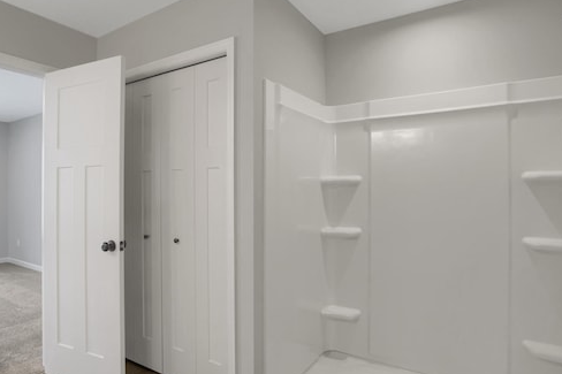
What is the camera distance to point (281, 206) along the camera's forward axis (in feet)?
7.35

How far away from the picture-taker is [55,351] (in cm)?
239

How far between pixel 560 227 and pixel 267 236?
64.3 inches

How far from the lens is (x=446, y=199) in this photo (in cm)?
245

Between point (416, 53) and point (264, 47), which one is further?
point (416, 53)

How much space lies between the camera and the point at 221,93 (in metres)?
2.20

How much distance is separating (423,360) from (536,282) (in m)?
0.86

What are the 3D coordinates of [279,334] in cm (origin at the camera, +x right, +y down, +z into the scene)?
(-2, 89, 219)

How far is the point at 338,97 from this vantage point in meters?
2.83

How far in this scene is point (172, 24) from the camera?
2.32 m

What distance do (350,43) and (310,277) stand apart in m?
1.77

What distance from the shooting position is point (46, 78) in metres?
2.44

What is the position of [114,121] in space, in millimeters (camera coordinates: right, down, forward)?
(-1031, -406, 2159)

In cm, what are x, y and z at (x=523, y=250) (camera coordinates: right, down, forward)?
(140, 37, 223)

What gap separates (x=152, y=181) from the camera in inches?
97.6

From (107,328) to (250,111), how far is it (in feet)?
5.20

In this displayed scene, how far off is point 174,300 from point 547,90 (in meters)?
2.60

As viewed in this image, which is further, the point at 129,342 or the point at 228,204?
the point at 129,342

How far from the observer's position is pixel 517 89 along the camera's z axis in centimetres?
225

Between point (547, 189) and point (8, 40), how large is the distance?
3.42 metres

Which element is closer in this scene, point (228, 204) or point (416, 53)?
point (228, 204)
